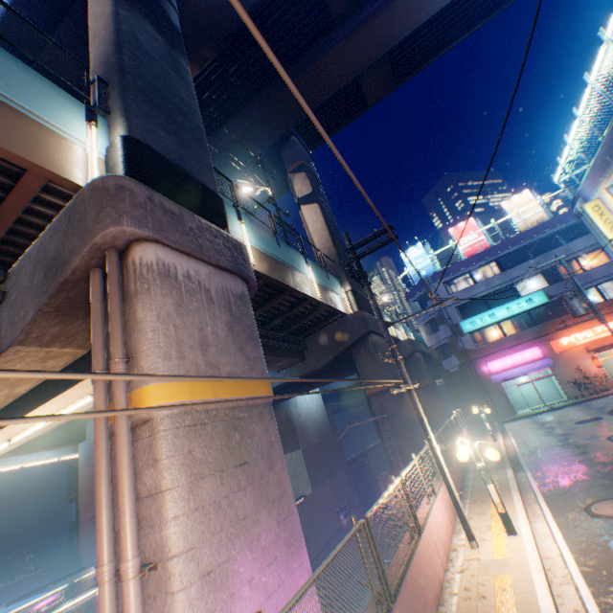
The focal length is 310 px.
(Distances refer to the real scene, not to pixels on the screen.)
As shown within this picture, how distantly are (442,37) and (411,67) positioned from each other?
96.0 inches

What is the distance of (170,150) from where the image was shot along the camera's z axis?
802cm

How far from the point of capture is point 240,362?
21.8 ft

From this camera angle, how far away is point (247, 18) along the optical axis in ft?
5.29

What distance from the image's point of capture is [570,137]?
18078 mm

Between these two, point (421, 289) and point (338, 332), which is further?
point (421, 289)

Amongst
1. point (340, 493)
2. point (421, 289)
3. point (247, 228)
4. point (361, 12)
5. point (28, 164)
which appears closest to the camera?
point (28, 164)

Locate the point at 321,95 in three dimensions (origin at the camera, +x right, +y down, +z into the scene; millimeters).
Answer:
(1028, -14621, 21219)

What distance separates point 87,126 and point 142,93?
2138 millimetres

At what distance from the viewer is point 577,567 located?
622 cm

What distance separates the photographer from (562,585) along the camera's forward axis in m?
5.84

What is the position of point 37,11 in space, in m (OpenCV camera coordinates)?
(-12.00, -13.15, 13.69)

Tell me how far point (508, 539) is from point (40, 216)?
13396mm

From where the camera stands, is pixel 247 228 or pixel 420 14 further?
pixel 420 14

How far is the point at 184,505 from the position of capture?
4.37 m

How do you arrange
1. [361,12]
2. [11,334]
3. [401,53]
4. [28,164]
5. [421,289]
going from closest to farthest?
[28,164] → [11,334] → [361,12] → [401,53] → [421,289]

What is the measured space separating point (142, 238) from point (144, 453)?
12.4 feet

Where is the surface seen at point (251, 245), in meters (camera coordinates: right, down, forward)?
(-2.01, -2.22, 11.21)

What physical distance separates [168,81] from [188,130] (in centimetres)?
188

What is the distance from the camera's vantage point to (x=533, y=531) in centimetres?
804

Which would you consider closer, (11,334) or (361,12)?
(11,334)

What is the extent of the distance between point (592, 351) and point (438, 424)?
14.3 meters

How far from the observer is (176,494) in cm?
436
